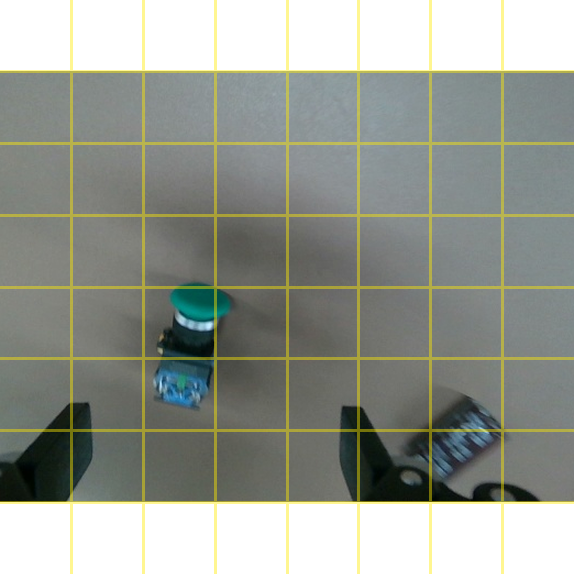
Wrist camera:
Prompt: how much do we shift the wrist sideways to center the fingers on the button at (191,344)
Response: Left 0.024 m

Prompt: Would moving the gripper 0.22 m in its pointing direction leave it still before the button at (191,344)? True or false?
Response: False

